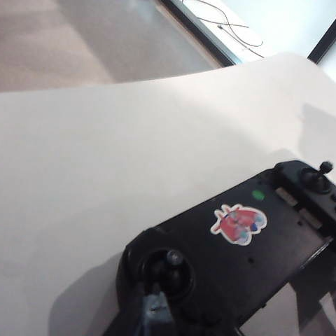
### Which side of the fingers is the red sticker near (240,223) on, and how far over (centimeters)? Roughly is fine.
right 6

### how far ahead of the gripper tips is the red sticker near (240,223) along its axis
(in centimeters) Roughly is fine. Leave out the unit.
13

